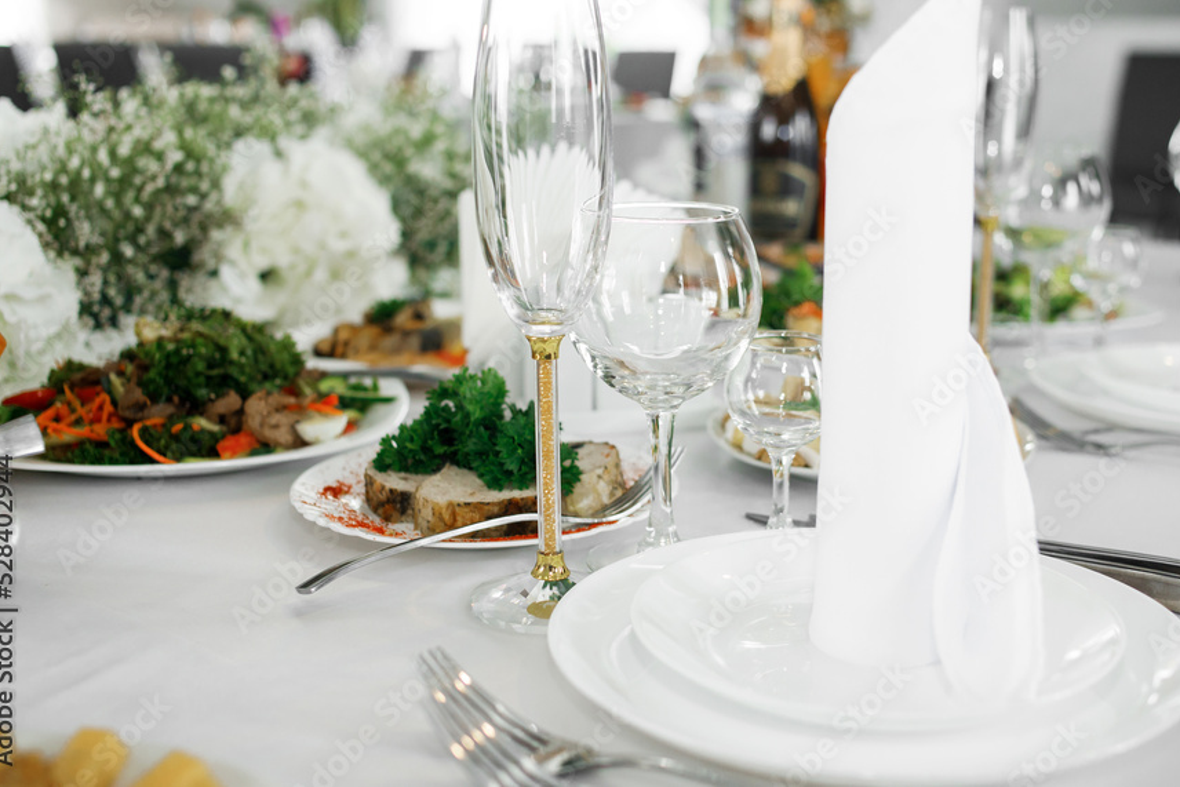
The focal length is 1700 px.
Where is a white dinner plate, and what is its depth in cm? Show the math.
Position in the image: (822, 680)
Endpoints: (636, 618), (1111, 671)
Span in pixels = sqrt((1111 - 636)^2 + (671 - 618)^2) = 478 px
Real span ≈ 16.4 cm
Depth = focal length * real span / span in pixels = 1700 * 16.4 / 478 = 58.3 cm
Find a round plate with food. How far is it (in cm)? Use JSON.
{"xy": [199, 404], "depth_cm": 84.3}
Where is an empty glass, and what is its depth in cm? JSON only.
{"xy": [543, 225], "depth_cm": 63.1}
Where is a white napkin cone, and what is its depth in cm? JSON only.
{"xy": [916, 381], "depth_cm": 56.9}
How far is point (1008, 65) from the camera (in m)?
1.037
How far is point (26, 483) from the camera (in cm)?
81.5
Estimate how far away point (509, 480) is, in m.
0.743
